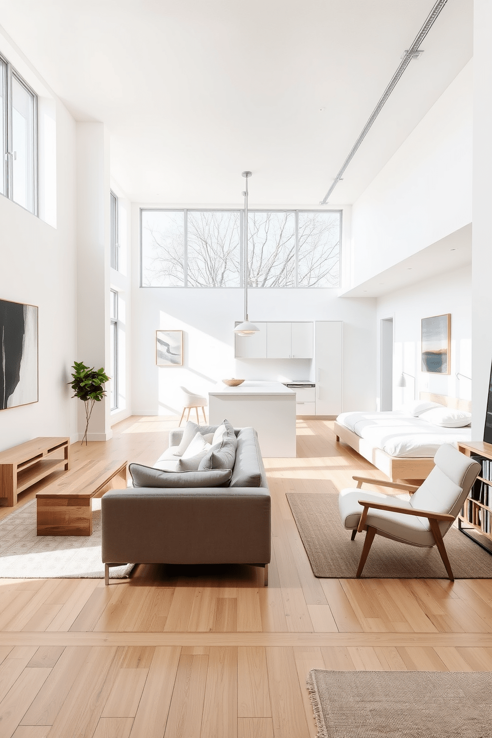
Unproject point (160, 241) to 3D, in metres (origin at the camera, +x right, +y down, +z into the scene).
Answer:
(-1.80, -2.69, 10.48)

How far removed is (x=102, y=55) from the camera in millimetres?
5246

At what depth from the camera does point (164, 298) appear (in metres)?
10.4

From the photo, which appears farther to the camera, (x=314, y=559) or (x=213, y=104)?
(x=213, y=104)

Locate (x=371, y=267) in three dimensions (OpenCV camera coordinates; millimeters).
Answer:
(2116, -1707, 8359)

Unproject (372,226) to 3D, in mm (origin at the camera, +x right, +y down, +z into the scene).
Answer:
(2186, -2470, 8602)

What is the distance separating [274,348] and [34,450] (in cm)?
607

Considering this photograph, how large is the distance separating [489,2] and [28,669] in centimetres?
541

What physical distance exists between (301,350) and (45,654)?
28.0 ft

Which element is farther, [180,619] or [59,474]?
[59,474]

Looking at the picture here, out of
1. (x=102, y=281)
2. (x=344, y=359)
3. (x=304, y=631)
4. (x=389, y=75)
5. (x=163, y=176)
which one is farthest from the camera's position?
(x=344, y=359)

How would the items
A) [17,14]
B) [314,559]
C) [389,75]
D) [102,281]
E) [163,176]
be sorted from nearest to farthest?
[314,559], [17,14], [389,75], [102,281], [163,176]

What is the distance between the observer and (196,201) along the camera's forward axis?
402 inches

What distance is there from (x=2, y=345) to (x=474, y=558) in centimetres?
453

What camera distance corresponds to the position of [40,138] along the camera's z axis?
6270mm

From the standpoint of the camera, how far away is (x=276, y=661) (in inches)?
87.6

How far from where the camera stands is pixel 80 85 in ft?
19.4

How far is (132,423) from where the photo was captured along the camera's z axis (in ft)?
30.6

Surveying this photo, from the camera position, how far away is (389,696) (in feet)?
6.47

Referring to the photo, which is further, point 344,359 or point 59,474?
point 344,359

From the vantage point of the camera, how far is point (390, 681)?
2064 mm

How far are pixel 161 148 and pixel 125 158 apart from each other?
747 millimetres

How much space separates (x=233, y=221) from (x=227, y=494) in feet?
27.9
